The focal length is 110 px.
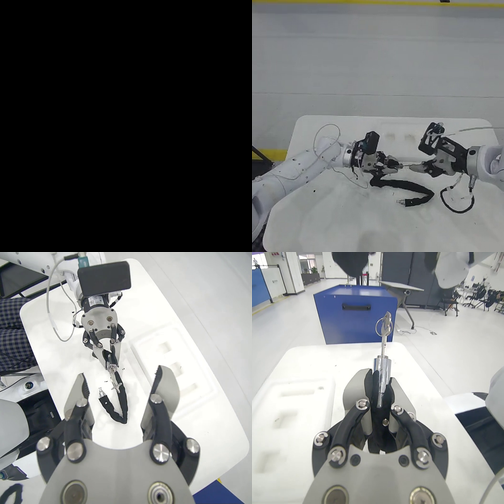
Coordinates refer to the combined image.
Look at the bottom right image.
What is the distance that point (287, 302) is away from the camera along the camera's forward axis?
3781 mm

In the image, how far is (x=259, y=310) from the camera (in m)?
3.172

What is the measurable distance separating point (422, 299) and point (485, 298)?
11.706 feet

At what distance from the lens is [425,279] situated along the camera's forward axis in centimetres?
330.7

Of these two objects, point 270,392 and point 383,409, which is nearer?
point 383,409

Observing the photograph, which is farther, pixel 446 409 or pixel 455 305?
pixel 455 305

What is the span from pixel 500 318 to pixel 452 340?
13.996 ft

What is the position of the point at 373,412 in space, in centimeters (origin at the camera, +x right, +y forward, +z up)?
(-0.5, 10.6, -3.2)

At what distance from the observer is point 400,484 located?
48 millimetres

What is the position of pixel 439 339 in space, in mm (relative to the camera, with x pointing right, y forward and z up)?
(1233, 2237, 776)

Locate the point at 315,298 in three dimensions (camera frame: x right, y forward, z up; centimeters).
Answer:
(-30.3, 54.0, 38.1)

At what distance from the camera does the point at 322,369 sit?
458 millimetres

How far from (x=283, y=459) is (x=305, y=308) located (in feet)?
13.822

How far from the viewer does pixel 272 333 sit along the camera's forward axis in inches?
79.80

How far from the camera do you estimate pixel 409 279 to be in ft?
10.783

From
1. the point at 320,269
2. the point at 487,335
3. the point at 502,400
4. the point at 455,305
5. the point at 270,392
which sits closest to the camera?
the point at 502,400

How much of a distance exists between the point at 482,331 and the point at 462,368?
2.201m

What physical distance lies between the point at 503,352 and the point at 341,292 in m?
3.059

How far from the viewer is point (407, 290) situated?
1.987 metres

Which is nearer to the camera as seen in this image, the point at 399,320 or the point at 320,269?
the point at 399,320

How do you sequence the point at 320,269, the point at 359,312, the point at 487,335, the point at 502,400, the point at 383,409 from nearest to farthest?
the point at 383,409
the point at 502,400
the point at 359,312
the point at 487,335
the point at 320,269

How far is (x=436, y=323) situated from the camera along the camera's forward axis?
2.952m

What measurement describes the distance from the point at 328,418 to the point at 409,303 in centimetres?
443.4
